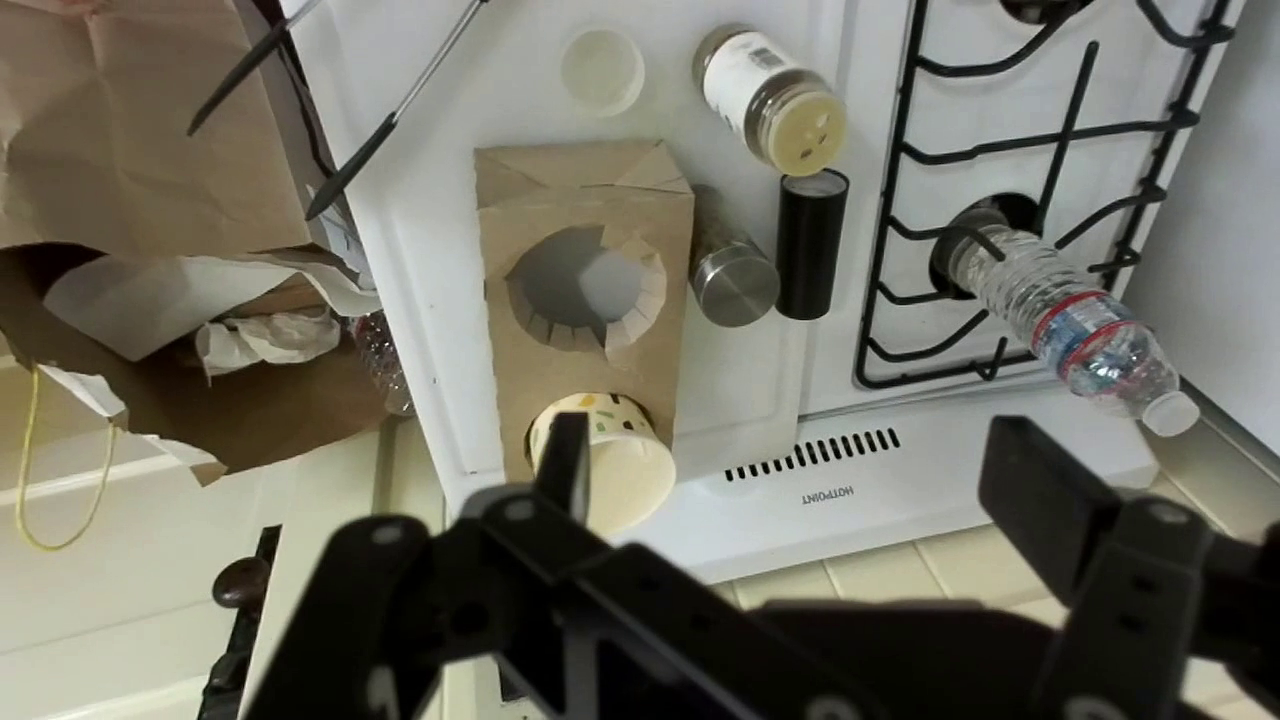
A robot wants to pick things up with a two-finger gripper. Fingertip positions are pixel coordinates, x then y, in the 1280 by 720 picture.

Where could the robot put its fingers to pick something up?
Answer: [[334, 135], [381, 172]]

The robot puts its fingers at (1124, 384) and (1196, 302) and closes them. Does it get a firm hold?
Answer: No

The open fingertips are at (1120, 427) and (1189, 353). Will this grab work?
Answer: Yes

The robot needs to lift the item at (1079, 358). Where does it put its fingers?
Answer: [[1121, 419], [1159, 327]]

